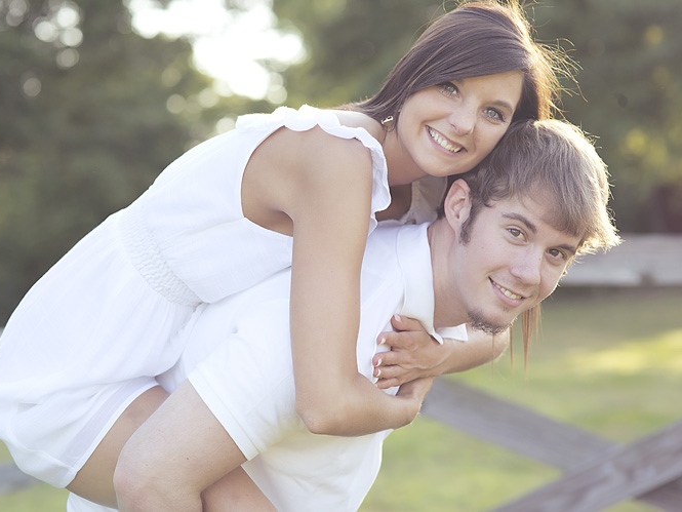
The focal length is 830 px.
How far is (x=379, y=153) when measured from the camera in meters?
2.13

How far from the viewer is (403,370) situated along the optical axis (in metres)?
2.34

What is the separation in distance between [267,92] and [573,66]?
86.6 ft

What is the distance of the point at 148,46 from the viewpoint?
19.2 metres

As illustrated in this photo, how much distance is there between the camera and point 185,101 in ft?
82.6

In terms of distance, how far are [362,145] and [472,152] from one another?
1.57 feet

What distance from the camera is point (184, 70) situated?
2229 centimetres

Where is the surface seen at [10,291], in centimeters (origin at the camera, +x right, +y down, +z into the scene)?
(-707, 77, 1784)

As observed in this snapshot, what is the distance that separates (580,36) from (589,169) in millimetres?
16686

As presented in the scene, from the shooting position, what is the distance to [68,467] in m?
2.29

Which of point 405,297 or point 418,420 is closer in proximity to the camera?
point 405,297

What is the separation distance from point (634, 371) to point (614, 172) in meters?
8.63

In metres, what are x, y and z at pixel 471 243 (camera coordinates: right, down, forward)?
(0.36, -0.03, 2.34)

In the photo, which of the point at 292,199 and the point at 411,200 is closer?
the point at 292,199

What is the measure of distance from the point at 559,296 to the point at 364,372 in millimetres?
21360

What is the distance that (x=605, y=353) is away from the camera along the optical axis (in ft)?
46.6

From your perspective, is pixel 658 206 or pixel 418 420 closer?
pixel 418 420

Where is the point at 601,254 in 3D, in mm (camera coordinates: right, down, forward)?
(1248, -5, 4007)

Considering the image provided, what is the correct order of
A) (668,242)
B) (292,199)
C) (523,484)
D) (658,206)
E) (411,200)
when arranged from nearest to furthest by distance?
1. (292,199)
2. (411,200)
3. (668,242)
4. (523,484)
5. (658,206)

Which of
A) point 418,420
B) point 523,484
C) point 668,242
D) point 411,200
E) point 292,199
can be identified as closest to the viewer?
point 292,199

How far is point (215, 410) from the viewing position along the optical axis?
2.00 meters

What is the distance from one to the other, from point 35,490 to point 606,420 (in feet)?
19.5

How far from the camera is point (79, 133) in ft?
58.8
